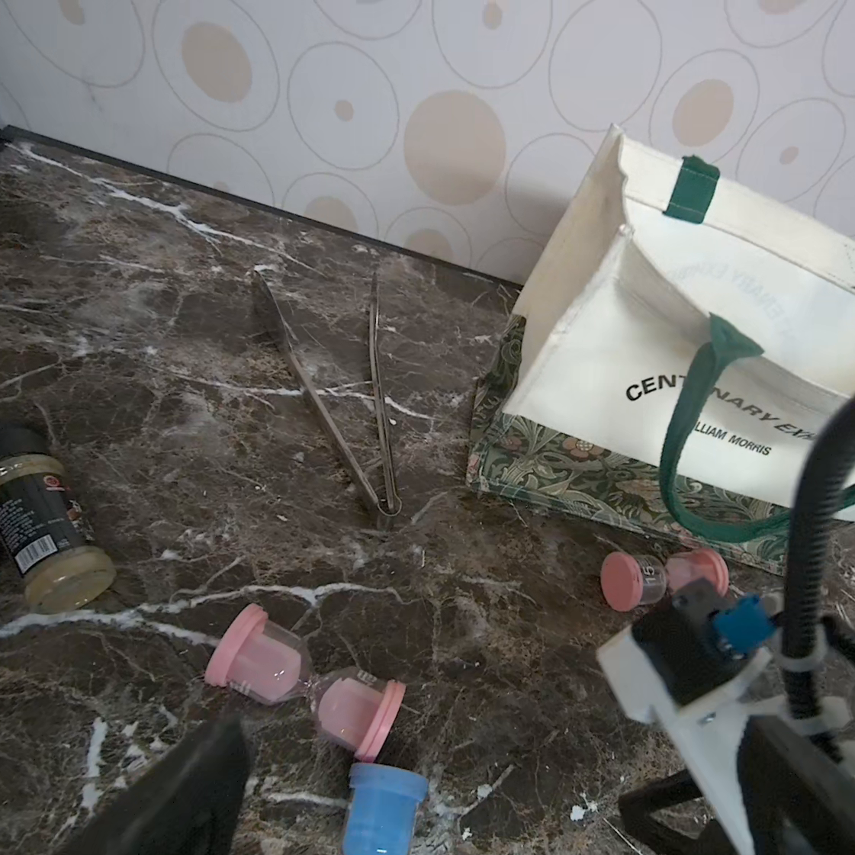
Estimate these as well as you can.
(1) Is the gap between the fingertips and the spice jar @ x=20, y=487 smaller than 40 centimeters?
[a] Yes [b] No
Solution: a
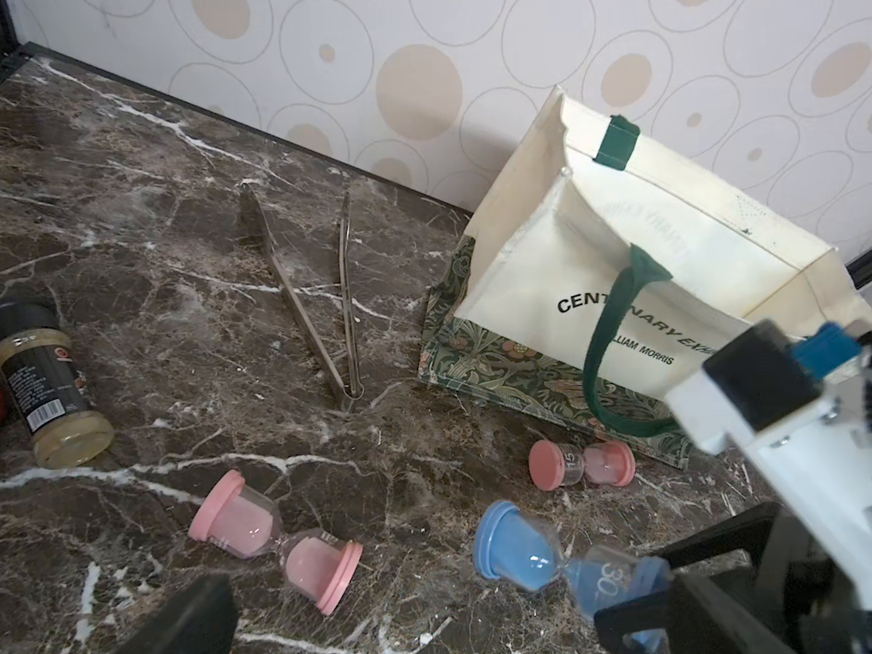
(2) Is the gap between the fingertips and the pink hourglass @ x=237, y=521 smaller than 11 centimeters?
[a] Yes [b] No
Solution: b
